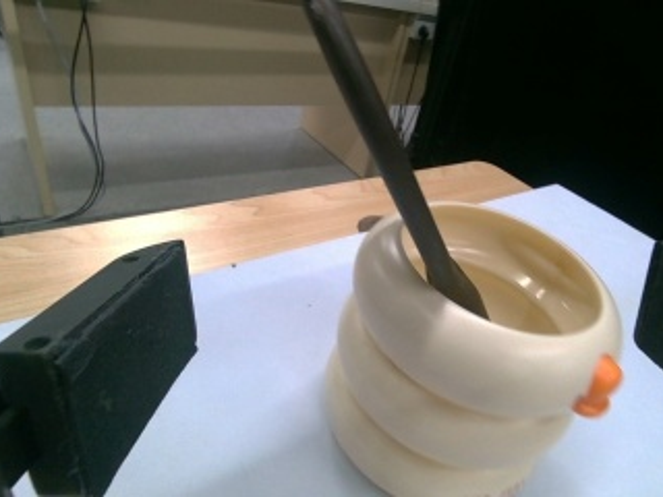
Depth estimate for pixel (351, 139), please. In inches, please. 74.8 inches
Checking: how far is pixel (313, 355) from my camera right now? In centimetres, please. 24.2 centimetres
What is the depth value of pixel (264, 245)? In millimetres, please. 344 millimetres
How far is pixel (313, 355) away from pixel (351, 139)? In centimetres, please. 173.8 centimetres
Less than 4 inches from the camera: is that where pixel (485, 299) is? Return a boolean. false
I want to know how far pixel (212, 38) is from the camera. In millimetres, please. 1318 millimetres
